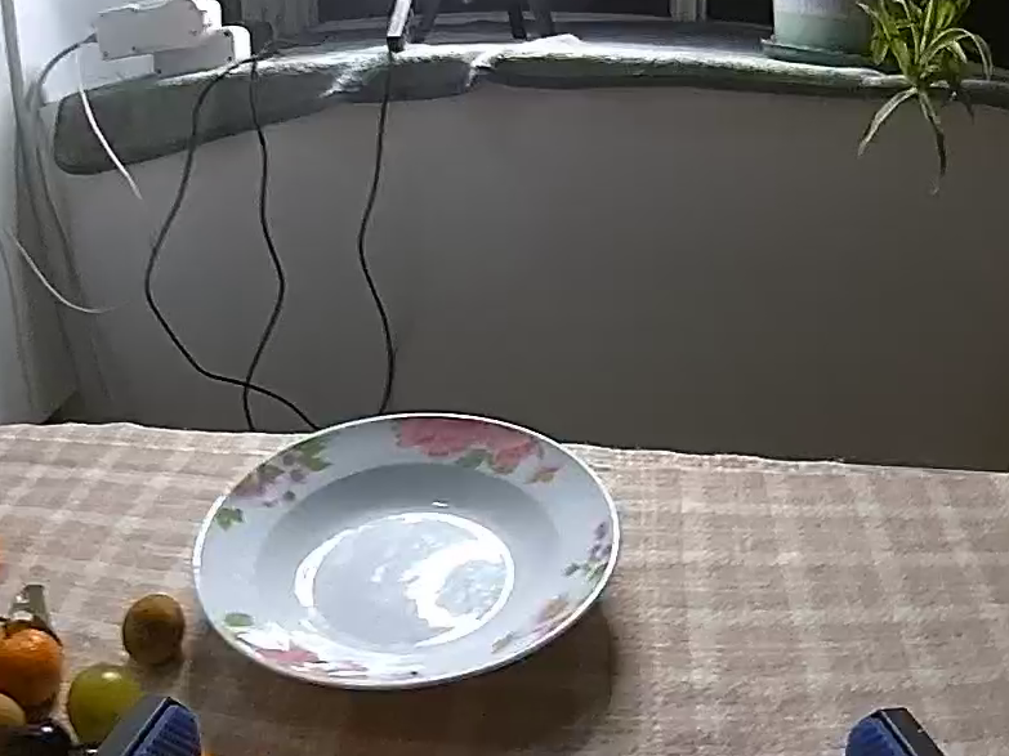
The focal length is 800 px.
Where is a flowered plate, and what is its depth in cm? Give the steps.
Location: (398, 551)
Opposite edges: (193, 557), (616, 545)
Size in pixels = sqrt((616 - 193)**2 + (557 - 545)**2) = 423 px
Real size ~ 17.9 cm
Distance = focal length * real size / size in pixels = 800 * 17.9 / 423 = 33.9 cm
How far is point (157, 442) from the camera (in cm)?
45.9
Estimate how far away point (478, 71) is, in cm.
57.9
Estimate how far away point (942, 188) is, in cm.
59.1
